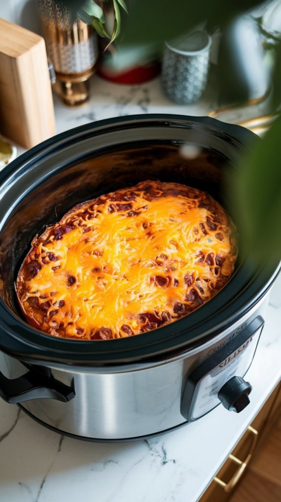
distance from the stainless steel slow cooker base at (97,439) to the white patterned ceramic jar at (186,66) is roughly 58.9cm
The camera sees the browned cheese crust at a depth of 93.3cm.
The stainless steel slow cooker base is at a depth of 91.4cm.
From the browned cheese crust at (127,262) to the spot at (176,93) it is 43.1cm.
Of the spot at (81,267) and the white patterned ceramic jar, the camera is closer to the spot at (81,267).
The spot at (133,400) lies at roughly 84.3cm from the camera.
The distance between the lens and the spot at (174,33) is 43.7cm.
